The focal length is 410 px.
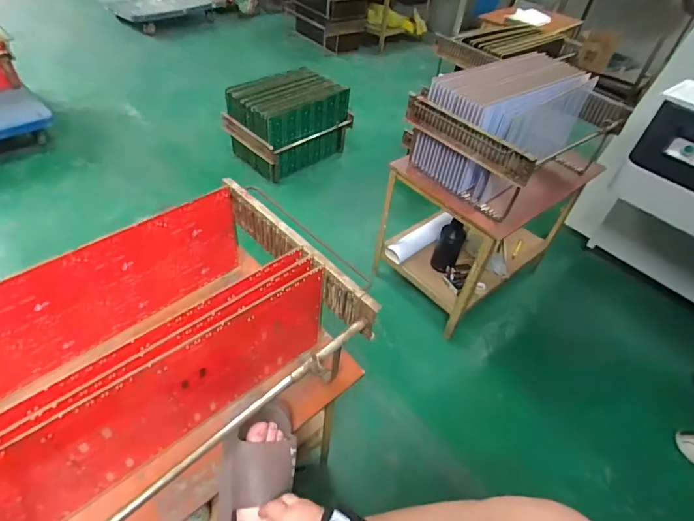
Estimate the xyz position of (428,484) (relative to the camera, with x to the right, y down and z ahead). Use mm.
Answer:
(218, 600, 1096)

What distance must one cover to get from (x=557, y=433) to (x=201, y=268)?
1.10 meters

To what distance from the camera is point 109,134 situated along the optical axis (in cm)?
196.6

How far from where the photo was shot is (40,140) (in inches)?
81.78

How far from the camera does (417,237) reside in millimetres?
1496

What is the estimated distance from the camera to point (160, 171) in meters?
1.89

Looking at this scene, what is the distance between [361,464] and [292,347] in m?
0.59

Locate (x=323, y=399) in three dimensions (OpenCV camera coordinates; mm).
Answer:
(-42, 247, 729)

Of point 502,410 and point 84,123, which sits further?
point 84,123

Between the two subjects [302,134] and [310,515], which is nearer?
[310,515]

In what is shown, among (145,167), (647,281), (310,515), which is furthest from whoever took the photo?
(145,167)

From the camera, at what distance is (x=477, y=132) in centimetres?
108.4

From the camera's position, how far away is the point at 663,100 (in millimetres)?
1191

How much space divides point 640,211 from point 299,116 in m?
1.48

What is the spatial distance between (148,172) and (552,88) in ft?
5.43

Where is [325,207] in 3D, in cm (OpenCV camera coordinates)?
(-10.4, -25.4, 195.3)

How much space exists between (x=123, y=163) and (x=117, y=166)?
0.109ft

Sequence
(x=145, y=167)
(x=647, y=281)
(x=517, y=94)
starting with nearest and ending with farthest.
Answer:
1. (x=517, y=94)
2. (x=647, y=281)
3. (x=145, y=167)

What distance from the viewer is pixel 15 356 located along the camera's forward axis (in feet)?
2.13

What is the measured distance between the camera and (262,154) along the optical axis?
79.27 inches

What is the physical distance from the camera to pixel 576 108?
4.303 ft

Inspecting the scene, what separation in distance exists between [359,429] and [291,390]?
54.7 cm

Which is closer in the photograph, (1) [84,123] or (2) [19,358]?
(2) [19,358]
